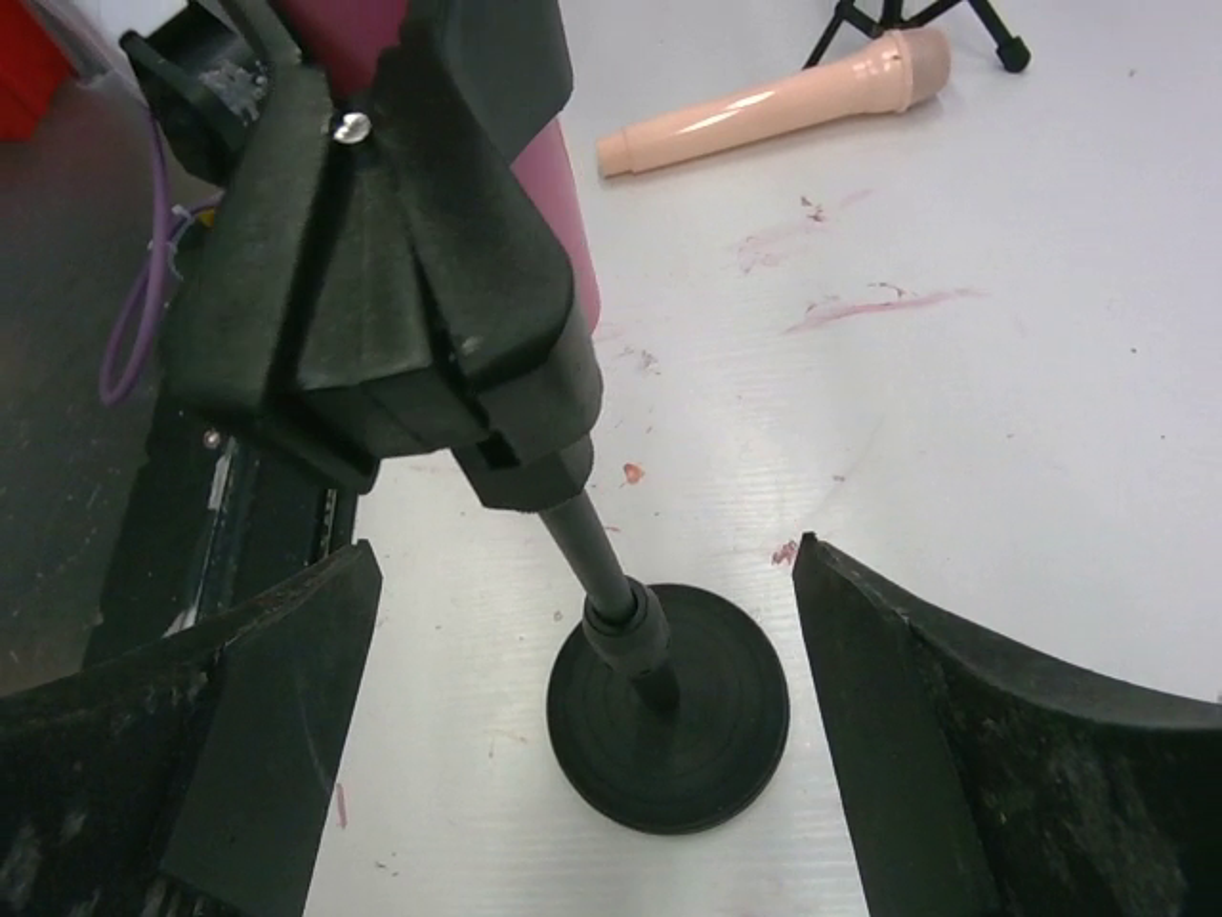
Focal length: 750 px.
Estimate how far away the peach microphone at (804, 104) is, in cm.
47.6
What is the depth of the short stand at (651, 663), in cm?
34.5
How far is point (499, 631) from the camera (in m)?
0.375
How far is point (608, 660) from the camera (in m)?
0.231
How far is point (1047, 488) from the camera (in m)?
0.365
